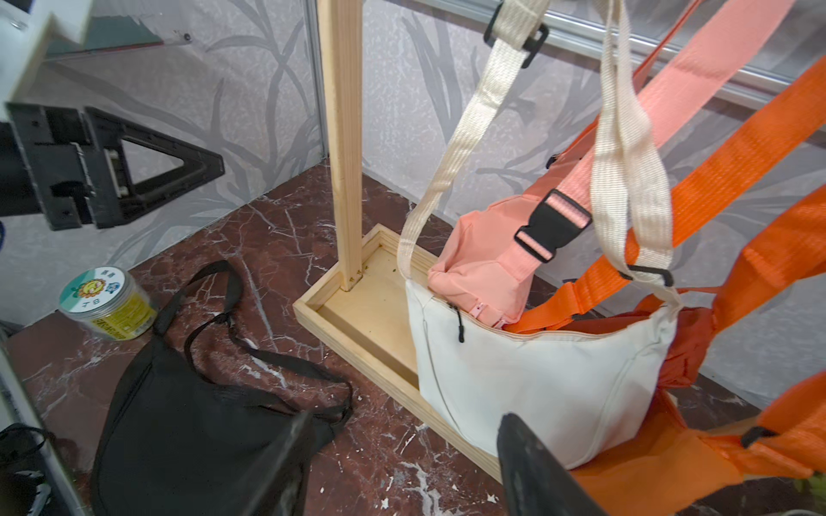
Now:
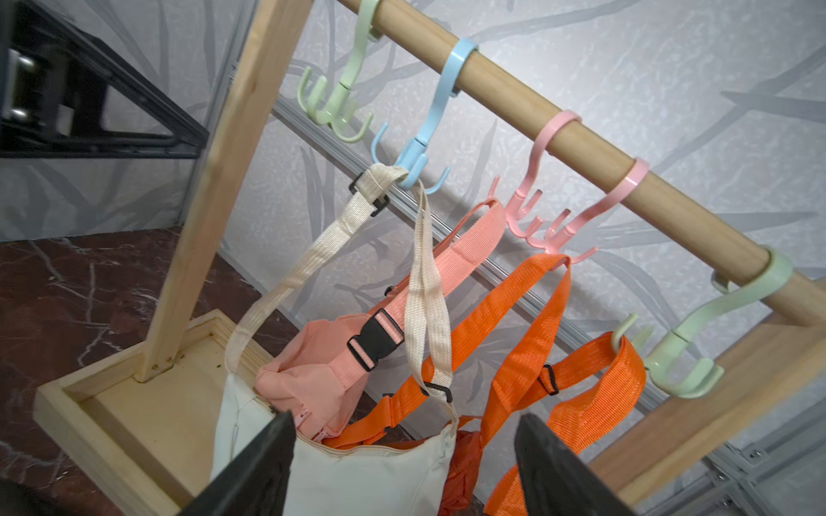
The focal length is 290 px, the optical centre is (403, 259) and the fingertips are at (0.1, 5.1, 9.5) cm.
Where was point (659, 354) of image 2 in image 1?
out of view
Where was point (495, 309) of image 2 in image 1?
[768, 144]
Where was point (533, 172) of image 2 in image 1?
out of view
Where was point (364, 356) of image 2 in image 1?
[538, 248]
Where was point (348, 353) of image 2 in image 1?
[517, 247]
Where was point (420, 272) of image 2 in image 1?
[614, 126]
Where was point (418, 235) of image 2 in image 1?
[608, 70]
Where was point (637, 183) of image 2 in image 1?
out of view
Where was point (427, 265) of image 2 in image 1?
[626, 111]
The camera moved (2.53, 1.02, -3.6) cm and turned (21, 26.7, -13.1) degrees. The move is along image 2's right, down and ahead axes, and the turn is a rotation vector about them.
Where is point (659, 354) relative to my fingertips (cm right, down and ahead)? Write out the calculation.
In image 1: out of view, so can't triangulate
Estimated depth ≈ 24.7 cm
Right of the camera ≈ 21.9 cm
Down from the camera ≈ 7.6 cm
Offset = (right, down, depth) - fingertips = (21.9, 7.6, 24.7) - (0.1, 5.1, 9.5) = (21.8, 2.5, 15.2) cm
Between the fingers? no
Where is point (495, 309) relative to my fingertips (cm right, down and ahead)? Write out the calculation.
In image 1: (768, 144)
Lens distortion: small
Without the rotation = (768, 144) rotated by (-21, -26.7, 13.1) degrees = (534, 318)
Shift in x = 534 - 495 = 39 px
Pixels from centre = 534 - 403 = 131 px
Depth = (focal length * move right - pixels from centre * move ahead) / shift = (290 * 2.53 - 131 * (-3.6)) / 39 = (733.7 - (-471.6)) / 39 = 1205.3 / 39 = 30.9 cm
Right of the camera ≈ 9.9 cm
Down from the camera ≈ 5.0 cm
Offset = (right, down, depth) - fingertips = (9.9, 5.0, 30.9) - (0.1, 5.1, 9.5) = (9.8, -0.1, 21.4) cm
Between the fingers? no
